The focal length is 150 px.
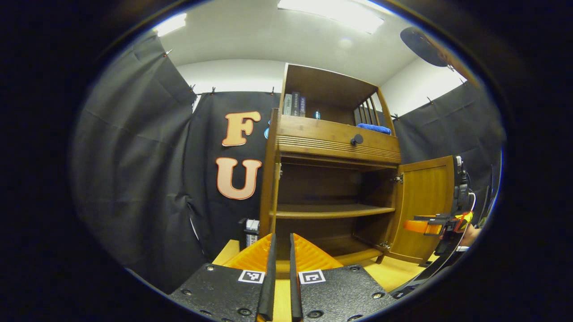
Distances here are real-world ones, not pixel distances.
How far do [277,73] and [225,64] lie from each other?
795 mm

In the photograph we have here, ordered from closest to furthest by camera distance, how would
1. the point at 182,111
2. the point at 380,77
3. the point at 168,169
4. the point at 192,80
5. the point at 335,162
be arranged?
1. the point at 335,162
2. the point at 168,169
3. the point at 182,111
4. the point at 192,80
5. the point at 380,77

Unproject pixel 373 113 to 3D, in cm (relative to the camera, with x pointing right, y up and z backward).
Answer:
(56.1, 35.7, -73.2)

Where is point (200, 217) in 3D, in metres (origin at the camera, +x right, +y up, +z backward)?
(-0.615, -0.446, -0.851)

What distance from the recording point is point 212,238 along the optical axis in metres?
0.865

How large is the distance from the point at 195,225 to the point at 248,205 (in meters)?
0.454

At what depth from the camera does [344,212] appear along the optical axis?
0.498 metres

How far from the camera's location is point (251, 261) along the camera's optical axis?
80mm

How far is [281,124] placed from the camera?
47.5 cm

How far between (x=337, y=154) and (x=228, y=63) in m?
2.087

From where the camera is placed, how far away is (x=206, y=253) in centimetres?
79.2

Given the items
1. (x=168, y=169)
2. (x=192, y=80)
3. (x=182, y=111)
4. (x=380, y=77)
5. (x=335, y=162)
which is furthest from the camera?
(x=380, y=77)

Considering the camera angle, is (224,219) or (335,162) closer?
(335,162)

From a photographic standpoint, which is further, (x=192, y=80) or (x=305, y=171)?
(x=192, y=80)

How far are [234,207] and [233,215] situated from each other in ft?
0.237

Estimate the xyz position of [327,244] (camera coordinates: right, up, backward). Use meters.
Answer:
(0.244, -0.525, -0.667)

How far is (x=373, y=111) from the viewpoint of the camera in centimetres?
74.3

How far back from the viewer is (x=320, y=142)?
1.546 feet

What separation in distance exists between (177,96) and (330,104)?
1128 mm

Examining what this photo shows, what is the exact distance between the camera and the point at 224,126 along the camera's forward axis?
3.146 ft

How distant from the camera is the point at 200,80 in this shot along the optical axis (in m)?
1.309

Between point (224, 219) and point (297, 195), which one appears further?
point (224, 219)

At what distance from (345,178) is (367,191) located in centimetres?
16.4
